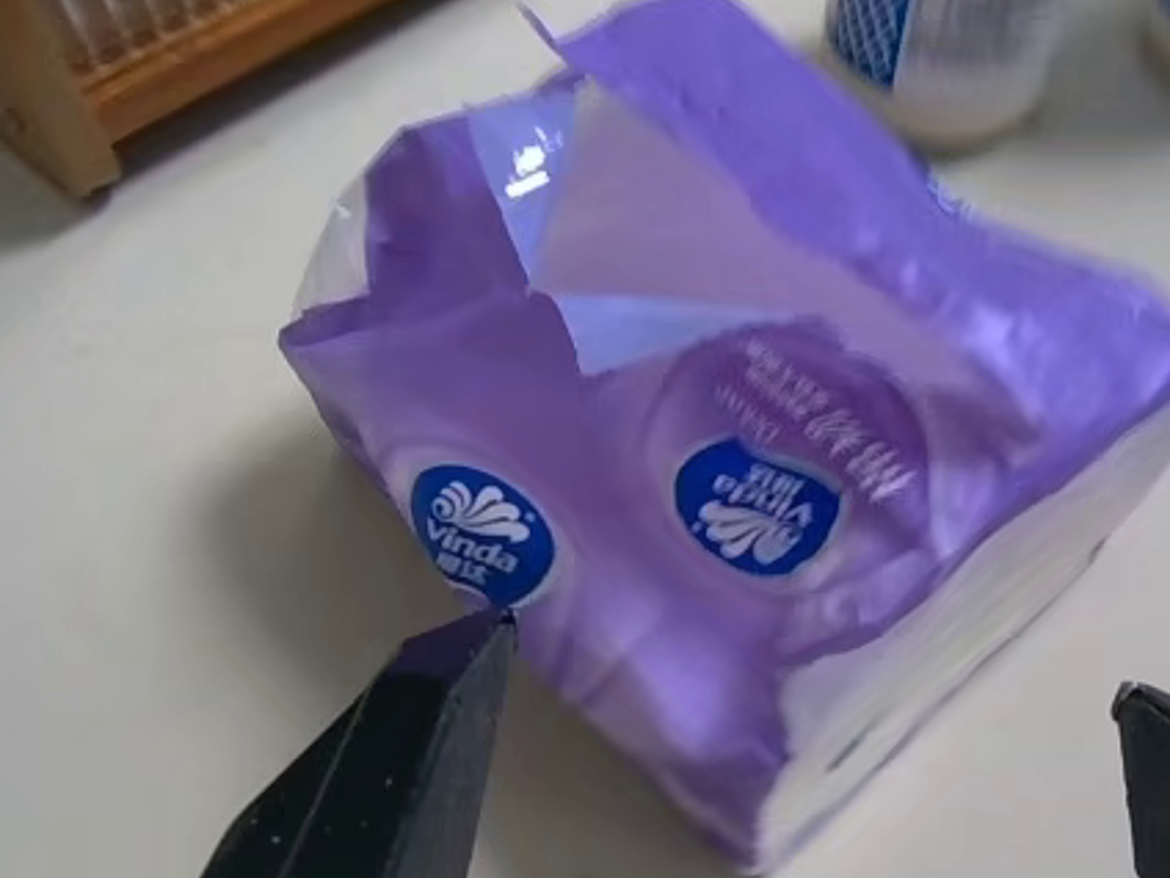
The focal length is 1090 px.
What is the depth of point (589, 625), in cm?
15.1
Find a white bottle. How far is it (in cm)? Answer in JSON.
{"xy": [945, 20], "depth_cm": 23.6}
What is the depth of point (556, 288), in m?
0.15
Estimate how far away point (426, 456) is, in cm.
15.7
